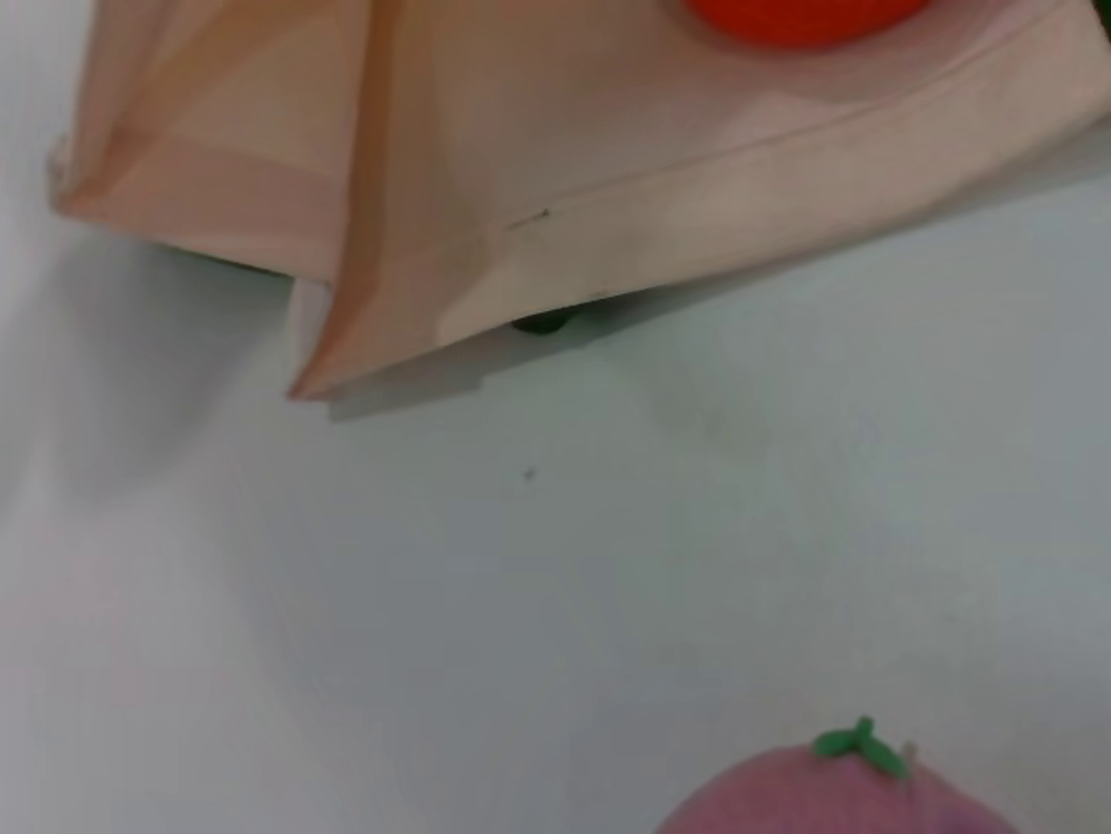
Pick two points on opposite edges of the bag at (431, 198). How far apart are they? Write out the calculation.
Real span ≈ 18.4 cm
Endpoints: (54, 198), (945, 198)
Span in the image = 945 − 54 = 891 px
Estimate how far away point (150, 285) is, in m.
0.348
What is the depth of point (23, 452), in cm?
35.0
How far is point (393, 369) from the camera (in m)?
0.292
